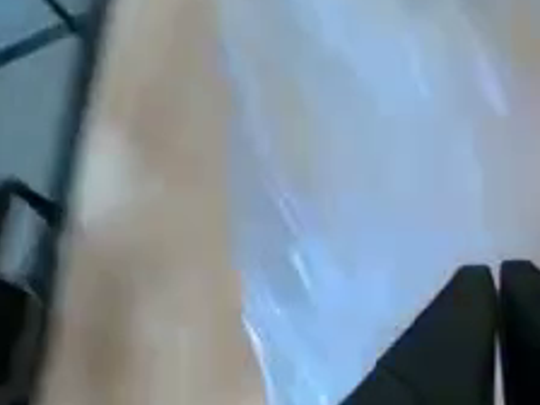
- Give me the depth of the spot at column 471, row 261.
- About 8.4 inches
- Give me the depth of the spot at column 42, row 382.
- About 11.3 inches
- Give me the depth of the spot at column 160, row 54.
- About 14.2 inches
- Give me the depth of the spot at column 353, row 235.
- About 9.6 inches
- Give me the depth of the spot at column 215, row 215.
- About 11.2 inches
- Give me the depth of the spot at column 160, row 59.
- About 14.1 inches
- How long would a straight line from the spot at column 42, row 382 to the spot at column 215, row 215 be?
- About 3.1 inches
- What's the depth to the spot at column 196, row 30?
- About 14.1 inches
